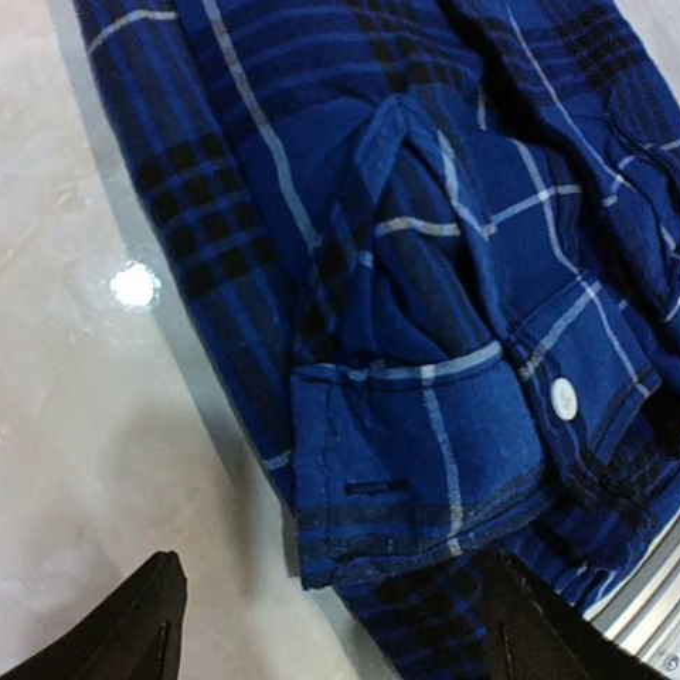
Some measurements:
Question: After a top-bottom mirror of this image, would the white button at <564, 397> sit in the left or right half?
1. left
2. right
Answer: 2. right

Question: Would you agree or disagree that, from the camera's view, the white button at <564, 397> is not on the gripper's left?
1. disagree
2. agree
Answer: 2. agree

